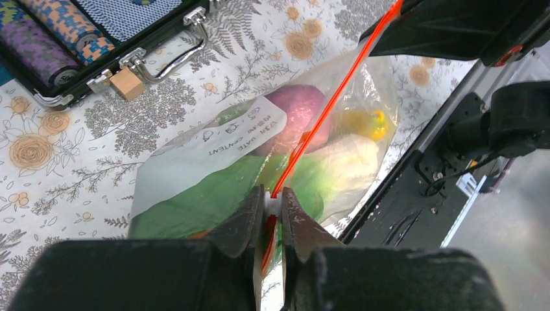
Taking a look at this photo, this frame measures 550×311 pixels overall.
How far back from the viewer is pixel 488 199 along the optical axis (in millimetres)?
463

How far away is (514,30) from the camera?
0.163 metres

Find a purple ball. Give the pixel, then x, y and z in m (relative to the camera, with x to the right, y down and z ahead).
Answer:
(298, 110), at (0.014, -0.031, 0.181)

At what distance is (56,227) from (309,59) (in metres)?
0.386

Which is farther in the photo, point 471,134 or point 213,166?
point 471,134

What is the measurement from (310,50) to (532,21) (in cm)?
30.1

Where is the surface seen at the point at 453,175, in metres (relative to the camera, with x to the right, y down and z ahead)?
(0.280, 0.027, 0.436)

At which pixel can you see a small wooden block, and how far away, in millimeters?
(126, 83), 321 millimeters

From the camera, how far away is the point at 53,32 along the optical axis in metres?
0.300

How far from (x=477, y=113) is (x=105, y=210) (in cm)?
58.6

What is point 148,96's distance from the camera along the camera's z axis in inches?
13.73

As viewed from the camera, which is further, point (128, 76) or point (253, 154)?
point (128, 76)

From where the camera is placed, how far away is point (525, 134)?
33.2cm

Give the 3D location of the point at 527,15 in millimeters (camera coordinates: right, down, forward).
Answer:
(140, -79, 154)

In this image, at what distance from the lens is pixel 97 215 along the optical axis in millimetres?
310

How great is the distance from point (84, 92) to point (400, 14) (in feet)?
1.067

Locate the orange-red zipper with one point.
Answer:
[331,103]

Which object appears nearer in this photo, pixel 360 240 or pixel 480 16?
pixel 480 16

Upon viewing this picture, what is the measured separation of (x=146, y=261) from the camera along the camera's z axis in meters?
0.032

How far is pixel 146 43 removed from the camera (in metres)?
0.327
